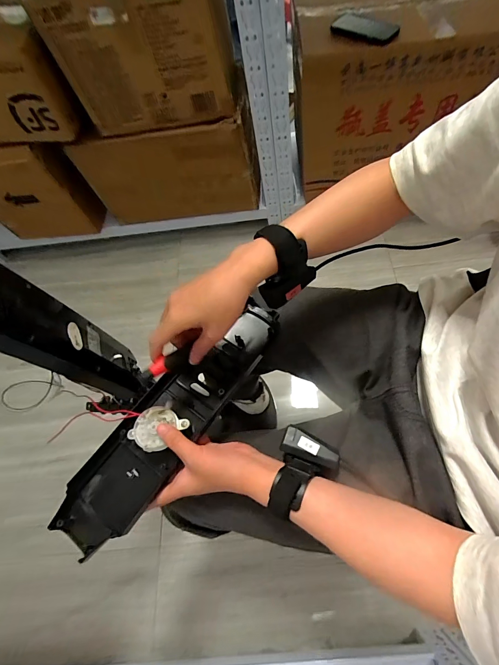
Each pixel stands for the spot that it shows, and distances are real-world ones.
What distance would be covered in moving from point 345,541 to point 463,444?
15.7 centimetres

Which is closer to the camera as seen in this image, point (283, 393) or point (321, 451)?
point (321, 451)

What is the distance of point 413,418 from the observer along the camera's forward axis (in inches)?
14.32

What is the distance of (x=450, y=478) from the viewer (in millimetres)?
334

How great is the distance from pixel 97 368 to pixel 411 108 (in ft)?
3.216

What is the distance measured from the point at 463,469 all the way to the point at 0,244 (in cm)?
163.1

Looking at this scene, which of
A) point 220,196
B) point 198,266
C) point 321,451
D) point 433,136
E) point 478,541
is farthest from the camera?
point 198,266

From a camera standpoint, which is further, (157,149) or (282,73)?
(157,149)

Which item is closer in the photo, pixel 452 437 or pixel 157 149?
pixel 452 437

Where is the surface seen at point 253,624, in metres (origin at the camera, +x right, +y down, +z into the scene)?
(0.015, 0.697, 0.785)

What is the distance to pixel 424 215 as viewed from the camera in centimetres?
34.3

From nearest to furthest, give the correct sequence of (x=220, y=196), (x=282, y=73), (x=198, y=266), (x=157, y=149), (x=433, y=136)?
1. (x=433, y=136)
2. (x=282, y=73)
3. (x=157, y=149)
4. (x=220, y=196)
5. (x=198, y=266)

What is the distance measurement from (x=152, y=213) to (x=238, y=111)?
450 mm

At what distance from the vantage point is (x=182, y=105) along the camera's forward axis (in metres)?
0.847

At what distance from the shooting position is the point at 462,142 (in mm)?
269

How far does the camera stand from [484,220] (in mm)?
294

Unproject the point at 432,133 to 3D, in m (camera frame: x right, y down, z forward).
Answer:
(0.184, -0.198, 0.306)

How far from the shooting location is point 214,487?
375 mm

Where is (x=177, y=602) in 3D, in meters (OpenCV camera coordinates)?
(-0.181, 0.702, 0.876)

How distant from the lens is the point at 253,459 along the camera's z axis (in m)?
0.382

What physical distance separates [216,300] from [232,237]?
929mm

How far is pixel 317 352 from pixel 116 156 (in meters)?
0.847

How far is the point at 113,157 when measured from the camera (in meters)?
0.953
